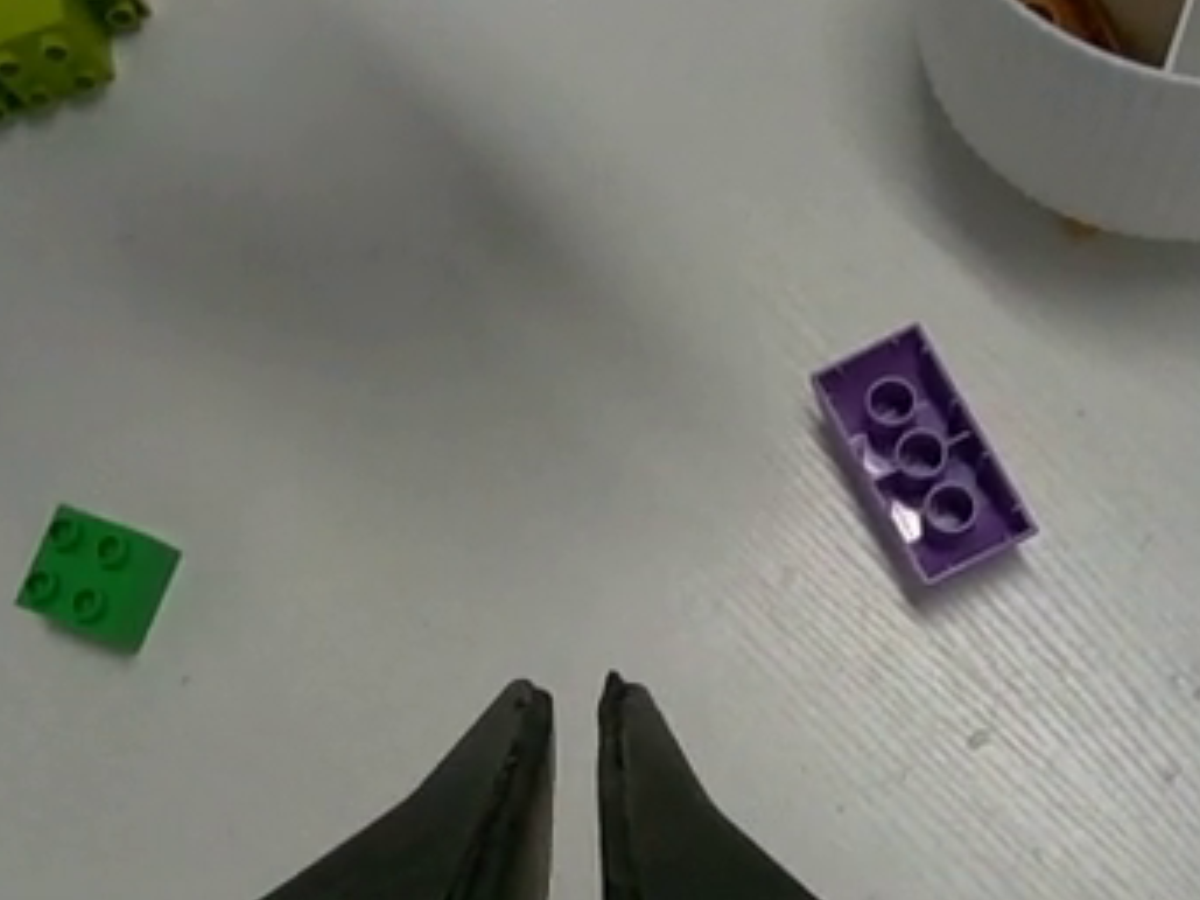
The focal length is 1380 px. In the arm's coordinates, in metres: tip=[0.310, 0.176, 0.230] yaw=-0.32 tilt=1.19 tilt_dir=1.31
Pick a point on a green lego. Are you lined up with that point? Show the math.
Green lego: at (40, 19)
Going straight down, the gripper lands at: (734, 871)
Error right in the picture ≈ -0.205 m
Error up in the picture ≈ 0.254 m
Picture right, in the arm's axes = (cos(yaw), sin(yaw)) = (cos(-0.32), sin(-0.32)) = (0.949, -0.315)
Picture up, in the arm's axes = (-sin(yaw), cos(yaw)) = (0.315, 0.949)
Move = error right · picture right + error up · picture up = -0.205 · (0.949, -0.315) + 0.254 · (0.315, 0.949) = (-0.115, 0.306) m
Target = tip + move = (0.310, 0.176) + (-0.115, 0.306) = (0.195, 0.482) m
Distance to move = √((-0.115)² + 0.306²) = 0.327 m
Lined up (within 0.02 m)? 0.327 ≥ 0.02, so no
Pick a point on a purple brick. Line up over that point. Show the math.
Purple brick: at (932, 481)
Going straight down, the gripper lands at: (734, 871)
Error right in the picture ≈ 0.054 m
Error up in the picture ≈ 0.096 m
Picture right, in the arm's axes = (cos(yaw), sin(yaw)) = (cos(-0.32), sin(-0.32)) = (0.949, -0.315)
Picture up, in the arm's axes = (-sin(yaw), cos(yaw)) = (0.315, 0.949)
Move = error right · picture right + error up · picture up = 0.054 · (0.949, -0.315) + 0.096 · (0.315, 0.949) = (0.081, 0.074) m
Target = tip + move = (0.310, 0.176) + (0.081, 0.074) = (0.391, 0.250) m
Distance to move = √(0.081² + 0.074²) = 0.110 m
Lined up before moving (within 0.02 m)? 0.110 ≥ 0.02, so no
